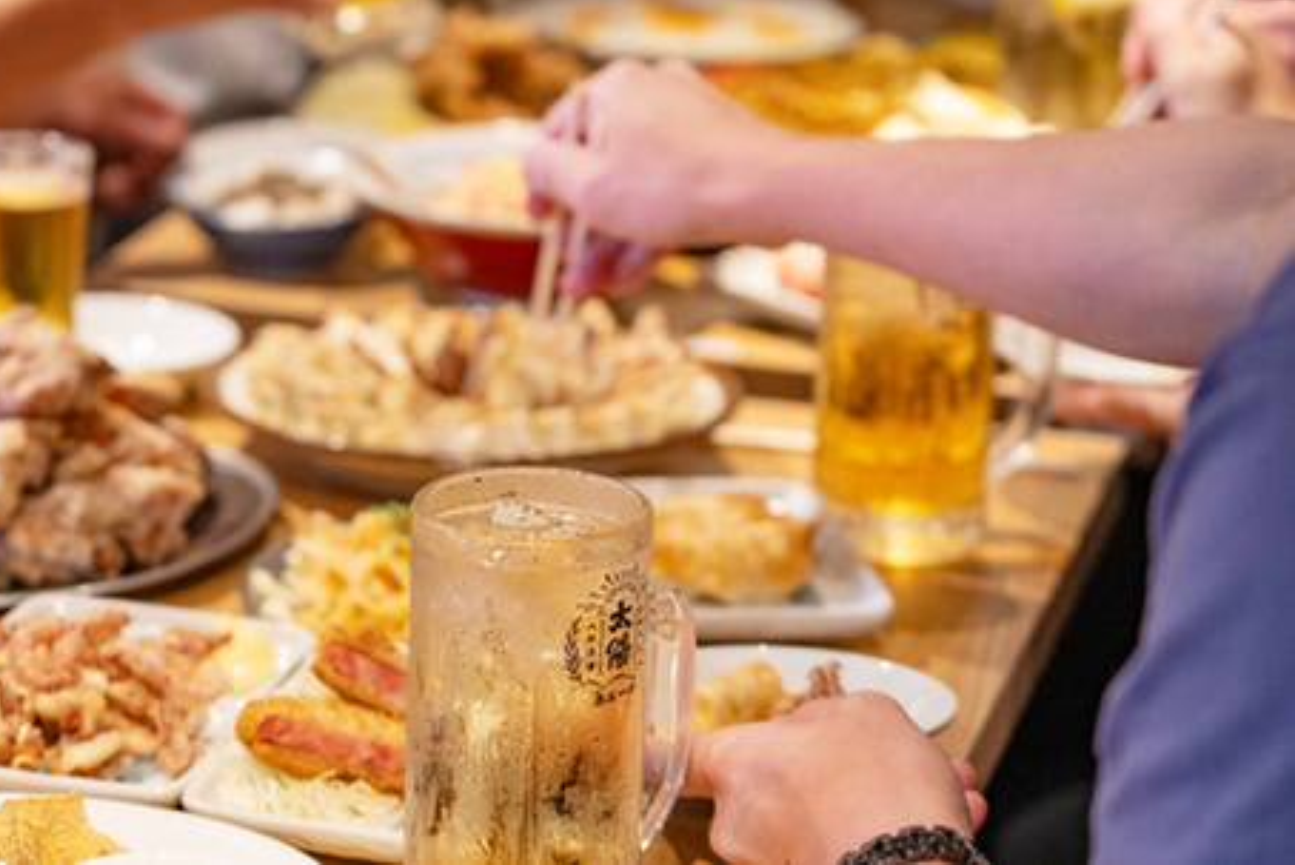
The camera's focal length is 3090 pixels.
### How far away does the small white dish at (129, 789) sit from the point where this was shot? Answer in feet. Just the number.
3.6

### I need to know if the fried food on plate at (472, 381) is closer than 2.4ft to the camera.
No.

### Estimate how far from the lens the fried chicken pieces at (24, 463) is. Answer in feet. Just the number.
4.2

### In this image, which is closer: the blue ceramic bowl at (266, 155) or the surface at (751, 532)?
surface at (751, 532)

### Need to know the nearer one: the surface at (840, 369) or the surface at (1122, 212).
surface at (1122, 212)

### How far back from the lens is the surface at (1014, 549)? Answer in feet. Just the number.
4.5

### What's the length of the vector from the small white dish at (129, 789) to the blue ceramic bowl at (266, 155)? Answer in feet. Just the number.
2.9

